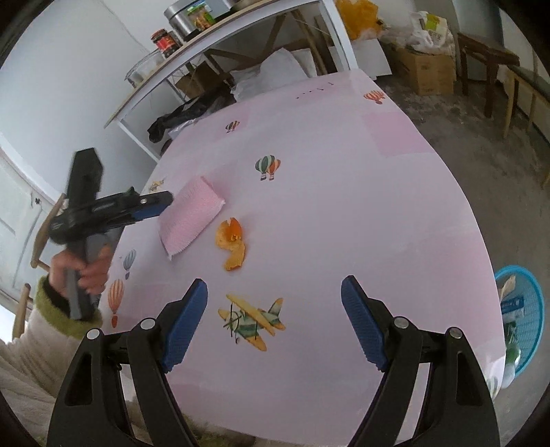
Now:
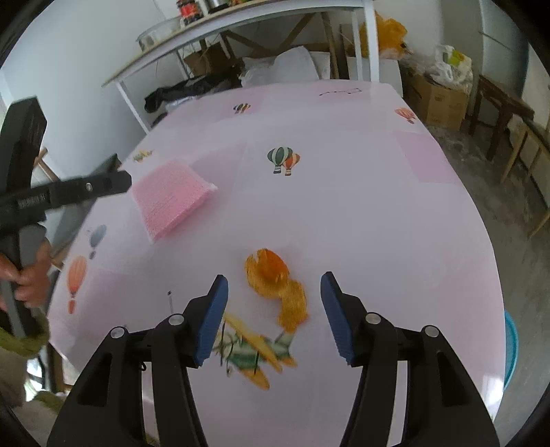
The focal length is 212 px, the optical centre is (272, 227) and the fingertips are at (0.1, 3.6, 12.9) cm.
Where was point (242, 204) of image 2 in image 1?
[240, 211]
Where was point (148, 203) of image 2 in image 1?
[166, 223]
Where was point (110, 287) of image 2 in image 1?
[145, 297]
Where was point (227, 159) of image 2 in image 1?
[224, 176]
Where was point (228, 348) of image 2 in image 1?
[236, 322]
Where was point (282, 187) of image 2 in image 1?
[268, 190]
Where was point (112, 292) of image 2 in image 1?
[148, 301]
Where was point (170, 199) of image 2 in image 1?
[184, 217]
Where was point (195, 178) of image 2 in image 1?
[204, 195]
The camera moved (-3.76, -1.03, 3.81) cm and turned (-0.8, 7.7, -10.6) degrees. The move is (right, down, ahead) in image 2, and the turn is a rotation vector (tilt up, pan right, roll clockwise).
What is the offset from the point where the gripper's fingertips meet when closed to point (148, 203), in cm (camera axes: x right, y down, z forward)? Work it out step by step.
In image 1: (166, 223)
Lens distortion: too large to triangulate
Depth ≈ 20.9 cm
Right of the camera ≈ -14.0 cm
Down from the camera ≈ -2.8 cm
Offset = (right, down, depth) - fingertips = (-14.0, -2.8, 20.9) - (0.1, 3.6, 12.9) = (-14.1, -6.4, 8.0) cm
Would the fingertips close on that exact spot? no
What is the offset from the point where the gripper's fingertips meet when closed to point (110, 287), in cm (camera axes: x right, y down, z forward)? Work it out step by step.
In image 1: (145, 297)
Lens distortion: too large to triangulate
Depth ≈ 17.5 cm
Right of the camera ≈ -17.8 cm
Down from the camera ≈ 6.6 cm
Offset = (right, down, depth) - fingertips = (-17.8, 6.6, 17.5) - (0.1, 3.6, 12.9) = (-17.9, 3.0, 4.6) cm
Would the fingertips close on that exact spot? no
